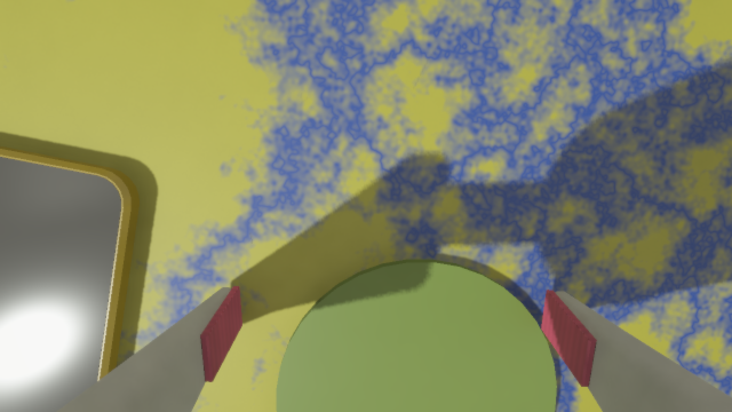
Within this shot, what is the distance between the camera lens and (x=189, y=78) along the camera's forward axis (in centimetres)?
12.9

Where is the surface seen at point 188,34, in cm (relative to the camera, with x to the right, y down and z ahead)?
(-5.2, -5.0, 12.8)

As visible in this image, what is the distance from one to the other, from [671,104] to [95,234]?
0.177 m

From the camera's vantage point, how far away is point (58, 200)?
124mm

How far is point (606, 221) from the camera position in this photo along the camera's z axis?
0.140 metres

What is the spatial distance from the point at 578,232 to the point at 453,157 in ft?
0.155

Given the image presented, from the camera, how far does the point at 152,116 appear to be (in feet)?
0.427

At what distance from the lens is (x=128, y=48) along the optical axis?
12.7 centimetres

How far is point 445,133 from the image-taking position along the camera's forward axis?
134mm

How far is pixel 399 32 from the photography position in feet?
0.426

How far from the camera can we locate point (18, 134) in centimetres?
12.9

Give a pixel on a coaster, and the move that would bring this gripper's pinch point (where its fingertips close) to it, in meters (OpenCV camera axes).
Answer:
[418, 346], offset (0.008, 0.013, 0.002)

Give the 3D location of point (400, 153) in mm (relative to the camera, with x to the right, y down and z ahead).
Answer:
(11, -16, 134)

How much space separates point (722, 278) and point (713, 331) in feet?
0.059

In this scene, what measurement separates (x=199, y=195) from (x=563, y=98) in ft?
0.378
